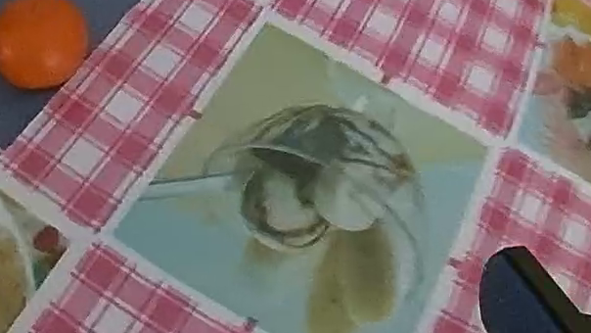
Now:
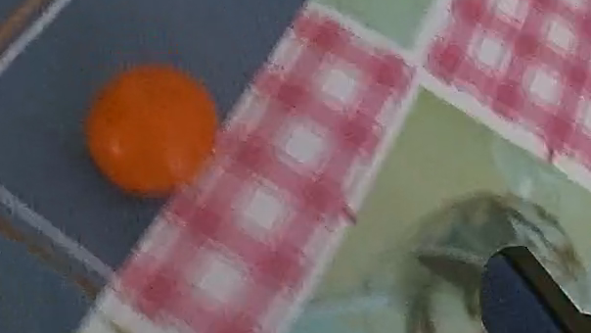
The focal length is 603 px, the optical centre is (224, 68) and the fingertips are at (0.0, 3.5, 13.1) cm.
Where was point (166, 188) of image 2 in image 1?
[45, 84]
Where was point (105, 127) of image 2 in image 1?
[1, 35]
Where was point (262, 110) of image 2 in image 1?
[130, 34]
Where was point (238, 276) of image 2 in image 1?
[98, 156]
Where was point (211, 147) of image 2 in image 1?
[85, 59]
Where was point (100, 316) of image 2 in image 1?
out of view
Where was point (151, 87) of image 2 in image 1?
[37, 5]
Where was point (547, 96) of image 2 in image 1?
[384, 31]
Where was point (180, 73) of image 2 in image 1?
out of view
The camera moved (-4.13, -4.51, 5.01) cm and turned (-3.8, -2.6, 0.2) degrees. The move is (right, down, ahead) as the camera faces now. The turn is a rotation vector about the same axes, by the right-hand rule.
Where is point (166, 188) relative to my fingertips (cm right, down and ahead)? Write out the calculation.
In image 1: (45, 84)
Lens distortion: small
Corrected for the turn = (45, 84) rotated by (3.8, 2.6, -0.2) degrees = (74, 45)
Parallax in y = 45 - 188 = -143 px
Pixels from centre = 45 - 68 = -23 px
Depth = (focal length * move down - pixels from centre * move ahead) / parallax = (603 * (-4.51) - (-23) * 5.01) / (-143) = (-2719.53 - (-115.23)) / (-143) = -2604.3 / (-143) = 18.2 cm
Right of the camera = (x - centre x) * depth / focal length = (166 - 224) * 18.2 / 603 = -1.8 cm
Down from the camera = (y - centre y) * depth / focal length = (188 - 68) * 18.2 / 603 = 3.6 cm
Offset = (right, down, depth) - fingertips = (-1.8, 3.6, 18.2) - (0.0, 3.5, 13.1) = (-1.8, 0.1, 5.1) cm
Would the fingertips close on that exact spot? no
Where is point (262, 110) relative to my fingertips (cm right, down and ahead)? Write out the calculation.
In image 1: (130, 34)
Lens distortion: small
Corrected for the turn = (130, 34) rotated by (3.8, 2.6, -0.2) degrees = (157, -6)
Parallax in y = -6 - 110 = -116 px
Pixels from centre = -6 - 68 = -74 px
Depth = (focal length * move down - pixels from centre * move ahead) / parallax = (603 * (-4.51) - (-74) * 5.01) / (-116) = (-2719.53 - (-370.74)) / (-116) = -2348.79 / (-116) = 20.2 cm
Right of the camera = (x - centre x) * depth / focal length = (262 - 224) * 20.2 / 603 = 1.3 cm
Down from the camera = (y - centre y) * depth / focal length = (110 - 68) * 20.2 / 603 = 1.4 cm
Offset = (right, down, depth) - fingertips = (1.3, 1.4, 20.2) - (0.0, 3.5, 13.1) = (1.3, -2.1, 7.1) cm
Would the fingertips close on that exact spot? no
